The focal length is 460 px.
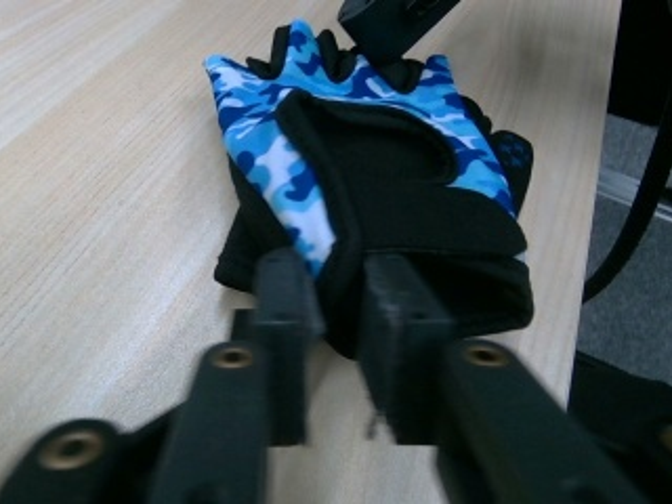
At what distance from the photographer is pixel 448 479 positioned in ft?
0.233

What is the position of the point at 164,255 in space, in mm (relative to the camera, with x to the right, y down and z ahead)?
(-52, 1, 133)

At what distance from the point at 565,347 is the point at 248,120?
11.4 cm

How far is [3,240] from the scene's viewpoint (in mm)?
125

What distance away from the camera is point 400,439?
78 mm

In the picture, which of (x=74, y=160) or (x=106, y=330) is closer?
(x=106, y=330)

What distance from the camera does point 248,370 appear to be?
0.064 metres

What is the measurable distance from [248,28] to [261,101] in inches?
3.29

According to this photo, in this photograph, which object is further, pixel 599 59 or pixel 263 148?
pixel 599 59

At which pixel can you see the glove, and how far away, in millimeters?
(374, 158), 125 millimeters

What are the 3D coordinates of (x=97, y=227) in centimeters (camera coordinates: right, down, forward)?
(-7.3, -0.7, 13.4)

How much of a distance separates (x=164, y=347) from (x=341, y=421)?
0.165ft

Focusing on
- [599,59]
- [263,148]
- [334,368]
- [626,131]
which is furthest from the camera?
[626,131]

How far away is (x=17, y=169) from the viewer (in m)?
0.139

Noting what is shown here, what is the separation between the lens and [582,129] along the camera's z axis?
7.82 inches

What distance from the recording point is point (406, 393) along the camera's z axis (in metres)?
0.075

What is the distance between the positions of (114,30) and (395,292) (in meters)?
0.181

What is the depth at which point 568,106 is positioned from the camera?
0.206 m
